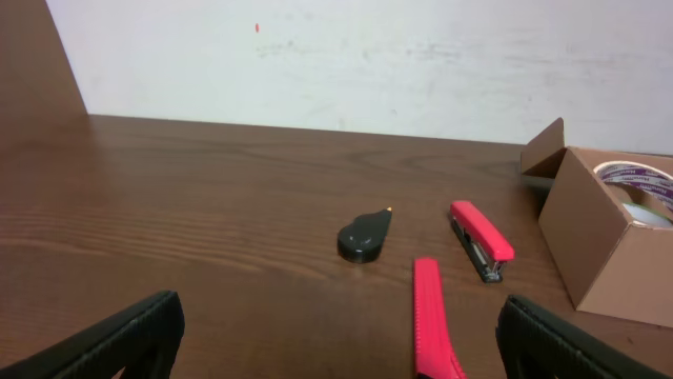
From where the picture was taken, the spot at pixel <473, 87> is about 54.8 centimetres away.
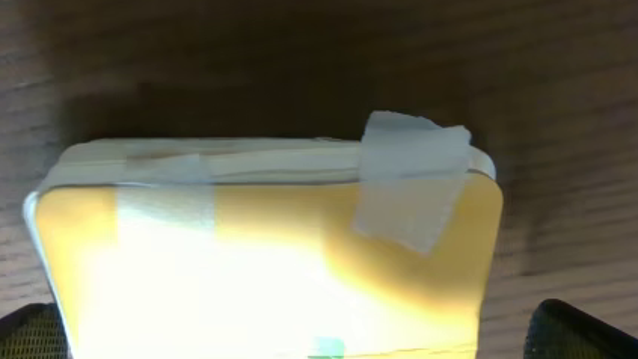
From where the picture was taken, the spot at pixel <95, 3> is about 8.2 centimetres away.
